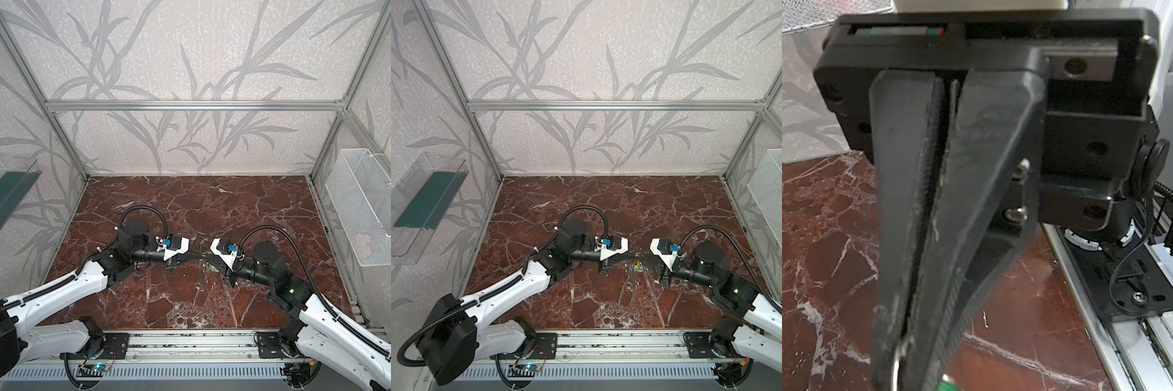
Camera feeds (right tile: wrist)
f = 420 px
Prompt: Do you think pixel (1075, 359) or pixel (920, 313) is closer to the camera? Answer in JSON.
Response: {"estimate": "pixel (920, 313)"}

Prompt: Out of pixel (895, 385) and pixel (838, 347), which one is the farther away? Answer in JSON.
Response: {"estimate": "pixel (838, 347)"}

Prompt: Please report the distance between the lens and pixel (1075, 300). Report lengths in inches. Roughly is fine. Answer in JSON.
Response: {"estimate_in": 17}

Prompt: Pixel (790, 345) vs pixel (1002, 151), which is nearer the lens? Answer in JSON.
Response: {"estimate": "pixel (1002, 151)"}

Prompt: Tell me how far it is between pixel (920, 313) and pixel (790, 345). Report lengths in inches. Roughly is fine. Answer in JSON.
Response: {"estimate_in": 14}

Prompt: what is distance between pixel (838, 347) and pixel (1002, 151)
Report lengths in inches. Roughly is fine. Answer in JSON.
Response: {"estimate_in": 13}

